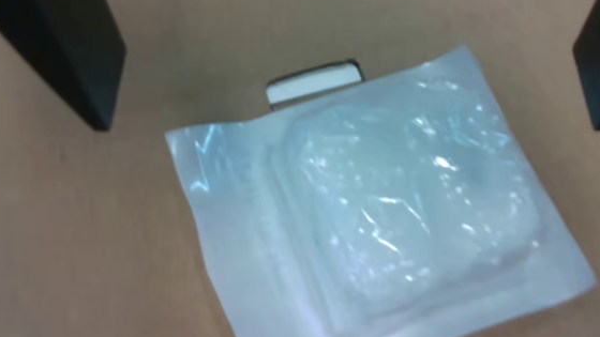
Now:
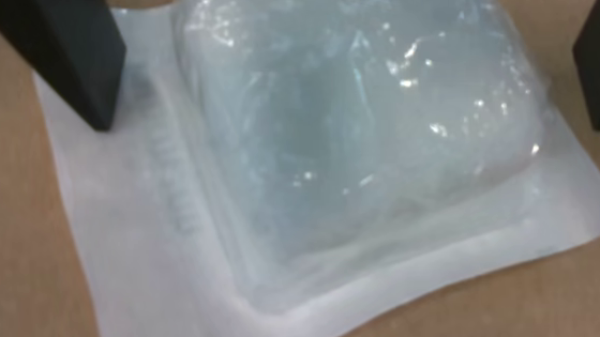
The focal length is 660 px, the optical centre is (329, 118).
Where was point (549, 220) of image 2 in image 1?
[542, 282]
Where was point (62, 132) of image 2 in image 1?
[196, 217]
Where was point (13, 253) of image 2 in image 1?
[170, 308]
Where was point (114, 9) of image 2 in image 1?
[224, 120]
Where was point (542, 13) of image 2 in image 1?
[538, 117]
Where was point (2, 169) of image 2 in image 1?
[156, 246]
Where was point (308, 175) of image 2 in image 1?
[380, 261]
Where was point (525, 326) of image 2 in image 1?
out of view
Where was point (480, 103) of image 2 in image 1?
[496, 208]
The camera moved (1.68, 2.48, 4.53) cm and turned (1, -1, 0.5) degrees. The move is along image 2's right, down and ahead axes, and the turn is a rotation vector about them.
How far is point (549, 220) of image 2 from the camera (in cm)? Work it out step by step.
In image 1: (542, 282)
Lens distortion: small
With the camera's turn undone = (542, 282) rotated by (-1, 1, -0.5) degrees = (557, 293)
Shift in y = 293 - 220 = 73 px
Pixels from centre = 293 - 118 = 175 px
Depth = (focal length * move down - pixels from centre * move ahead) / shift = (660 * 2.48 - 175 * 4.53) / 73 = (1636.8 - 792.75) / 73 = 844.05 / 73 = 11.6 cm
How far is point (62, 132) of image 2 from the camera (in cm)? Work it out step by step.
In image 1: (196, 217)
Lens distortion: small
With the camera's turn undone = (196, 217) rotated by (-1, 1, -0.5) degrees = (209, 230)
Shift in x = 209 - 62 = 147 px
Pixels from centre = 209 - 329 = -120 px
Depth = (focal length * move right - pixels from centre * move ahead) / shift = (660 * 1.68 - (-120) * 4.53) / 147 = (1108.8 - (-543.6)) / 147 = 1652.4 / 147 = 11.2 cm
